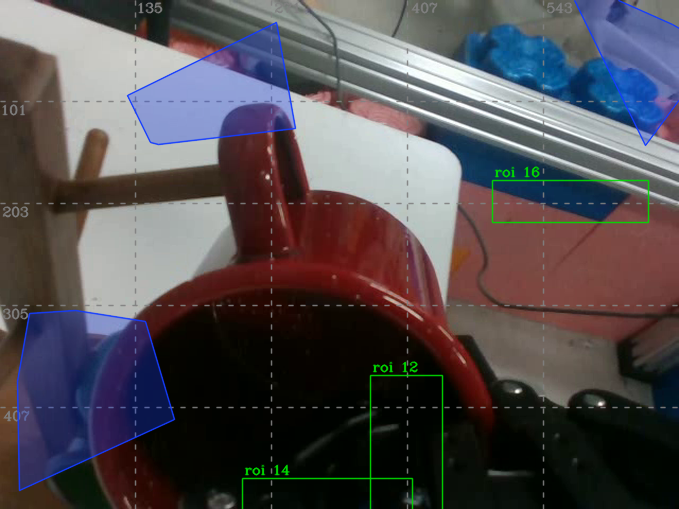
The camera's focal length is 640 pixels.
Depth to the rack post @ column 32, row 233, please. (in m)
0.198
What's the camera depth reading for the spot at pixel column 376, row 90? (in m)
0.830
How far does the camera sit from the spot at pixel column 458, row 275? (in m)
1.215
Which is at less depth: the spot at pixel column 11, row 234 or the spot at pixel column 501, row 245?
spot at pixel column 11, row 234
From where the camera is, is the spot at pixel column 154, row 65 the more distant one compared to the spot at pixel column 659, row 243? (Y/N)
N
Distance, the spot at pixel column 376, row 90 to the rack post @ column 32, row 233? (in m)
0.679
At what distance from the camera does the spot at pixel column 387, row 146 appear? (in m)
0.641
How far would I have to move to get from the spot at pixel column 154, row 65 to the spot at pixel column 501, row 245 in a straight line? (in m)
0.693
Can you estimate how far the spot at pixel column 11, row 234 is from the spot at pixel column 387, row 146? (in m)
0.477
